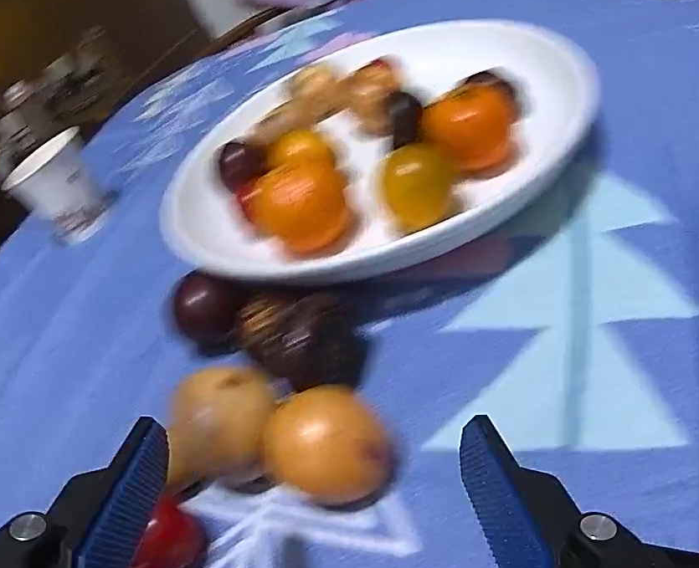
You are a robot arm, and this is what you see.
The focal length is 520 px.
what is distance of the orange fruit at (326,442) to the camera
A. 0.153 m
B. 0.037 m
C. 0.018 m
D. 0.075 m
A

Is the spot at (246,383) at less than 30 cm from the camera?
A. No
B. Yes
B

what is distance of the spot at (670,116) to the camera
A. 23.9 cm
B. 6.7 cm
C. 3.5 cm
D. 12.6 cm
A

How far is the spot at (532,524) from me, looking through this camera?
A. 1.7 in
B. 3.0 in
B

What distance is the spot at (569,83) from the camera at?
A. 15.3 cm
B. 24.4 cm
B

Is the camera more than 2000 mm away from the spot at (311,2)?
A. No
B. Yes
A

